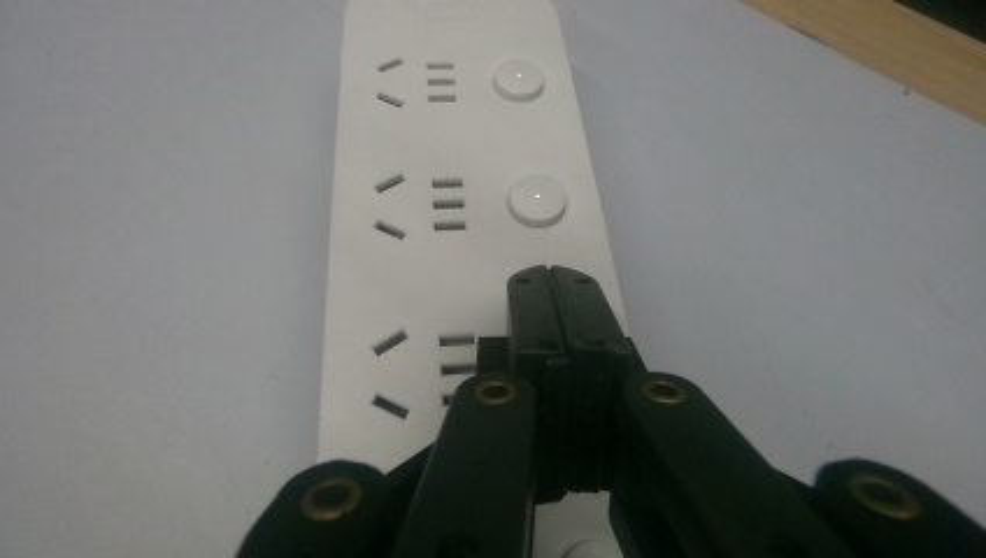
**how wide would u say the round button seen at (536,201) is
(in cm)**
1.4 centimetres wide.

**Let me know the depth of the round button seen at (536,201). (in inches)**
4.9 inches from the camera.

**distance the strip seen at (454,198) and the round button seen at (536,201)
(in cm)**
Looks like 2.0 centimetres.

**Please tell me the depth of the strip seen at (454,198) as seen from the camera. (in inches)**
I'd estimate 4.9 inches.

